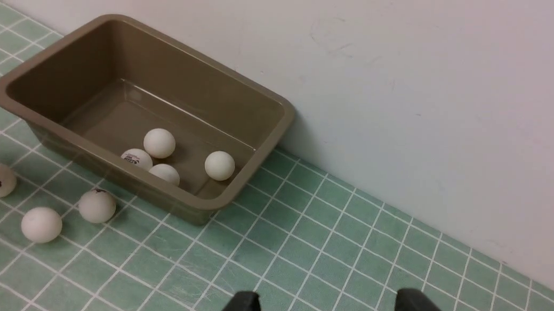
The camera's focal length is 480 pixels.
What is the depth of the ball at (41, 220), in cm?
51.9
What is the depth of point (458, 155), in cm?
62.1
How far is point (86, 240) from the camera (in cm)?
56.3
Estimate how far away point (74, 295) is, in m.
0.521
